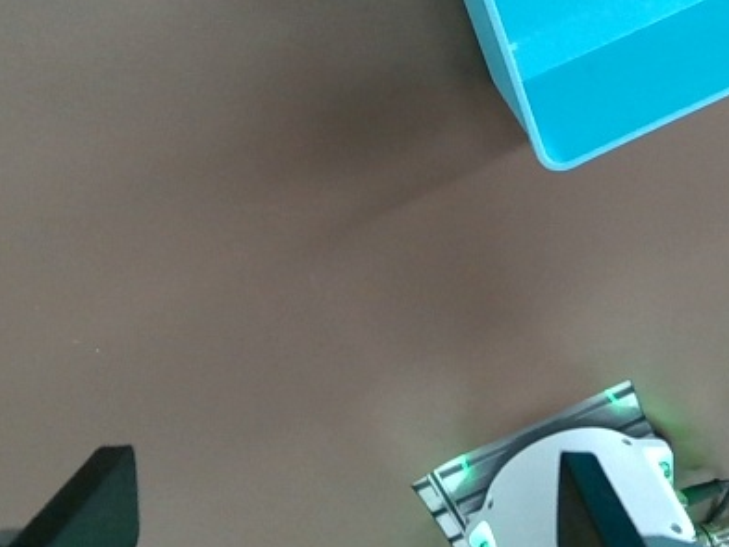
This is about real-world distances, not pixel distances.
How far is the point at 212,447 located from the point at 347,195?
0.227 meters

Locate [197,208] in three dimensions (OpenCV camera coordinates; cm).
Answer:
(-10.2, -4.1, 44.6)

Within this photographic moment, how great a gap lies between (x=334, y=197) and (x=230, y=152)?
0.070 meters

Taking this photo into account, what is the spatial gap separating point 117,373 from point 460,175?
268 millimetres

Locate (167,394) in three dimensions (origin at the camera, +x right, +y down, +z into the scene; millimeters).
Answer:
(-137, 83, 519)

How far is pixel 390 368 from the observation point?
534mm

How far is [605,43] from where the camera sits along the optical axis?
0.422m

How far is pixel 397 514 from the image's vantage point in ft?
2.032

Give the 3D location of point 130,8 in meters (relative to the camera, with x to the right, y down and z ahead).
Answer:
(-0.125, -0.142, 0.379)

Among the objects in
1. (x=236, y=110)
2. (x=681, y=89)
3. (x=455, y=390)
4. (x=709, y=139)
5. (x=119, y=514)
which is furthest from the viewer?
(x=455, y=390)

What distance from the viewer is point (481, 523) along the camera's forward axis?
1.991ft

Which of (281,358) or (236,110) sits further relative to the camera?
(281,358)

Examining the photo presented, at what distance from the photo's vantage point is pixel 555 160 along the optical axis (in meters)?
0.351

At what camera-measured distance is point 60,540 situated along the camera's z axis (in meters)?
0.123

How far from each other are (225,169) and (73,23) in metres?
0.115

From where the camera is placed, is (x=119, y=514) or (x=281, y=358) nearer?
(x=119, y=514)

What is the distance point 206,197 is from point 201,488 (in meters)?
0.248

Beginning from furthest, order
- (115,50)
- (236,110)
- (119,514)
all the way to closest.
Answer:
(236,110) → (115,50) → (119,514)

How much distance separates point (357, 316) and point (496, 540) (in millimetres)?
227

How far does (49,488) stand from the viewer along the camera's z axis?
21.70 inches

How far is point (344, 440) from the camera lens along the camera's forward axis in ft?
1.856

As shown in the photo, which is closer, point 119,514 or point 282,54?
point 119,514

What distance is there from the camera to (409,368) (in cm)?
53.6
